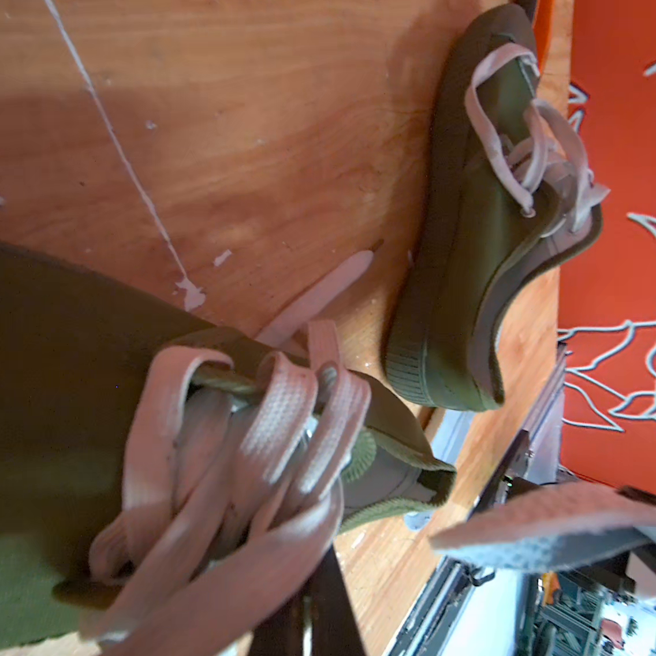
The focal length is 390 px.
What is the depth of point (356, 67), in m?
0.211
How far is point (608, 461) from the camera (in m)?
0.712
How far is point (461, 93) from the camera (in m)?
0.242
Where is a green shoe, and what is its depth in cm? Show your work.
Pixel: (514, 200)
Edge pixels: (468, 409), (538, 72)
Apparent span = √((538 − 468)² + (409 − 72)²) = 344 px
Actual span ≈ 22.2 cm
Depth = focal length × actual span ÷ apparent span = 390 × 22.2 ÷ 344 = 25.2 cm
